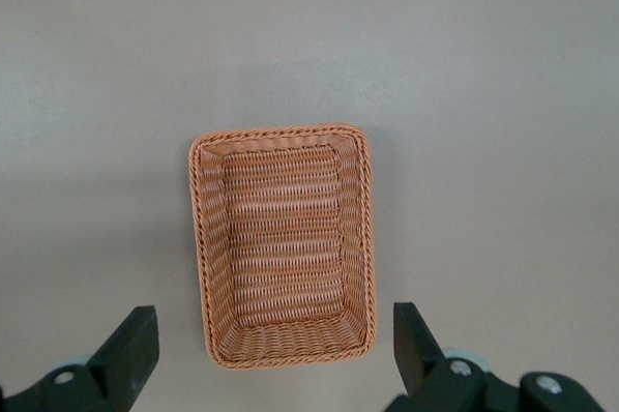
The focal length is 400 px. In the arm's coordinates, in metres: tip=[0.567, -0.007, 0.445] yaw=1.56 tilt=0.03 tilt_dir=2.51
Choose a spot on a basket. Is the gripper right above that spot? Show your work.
Basket: at (283, 194)
Going straight down, the gripper lands at: (287, 177)
Error right in the image ≈ -0.008 m
Error up in the image ≈ -0.024 m
Image right, in the arm's axes = (cos(yaw), sin(yaw)) = (cos(1.56), sin(1.56)) = (0.011, 1.000)
Image up, in the arm's axes = (-sin(yaw), cos(yaw)) = (-1.000, 0.011)
Move = error right × image right + error up × image up = -0.008 × (0.011, 1.000) + (-0.024) × (-1.000, 0.011) = (0.024, -0.008) m
Target = tip + move = (0.567, -0.007) + (0.024, -0.008) = (0.591, -0.015) m
Distance to move = √(0.024² + (-0.008)²) = 0.025 m
Lined up (within 0.02 m)? 0.025 ≥ 0.02, so no
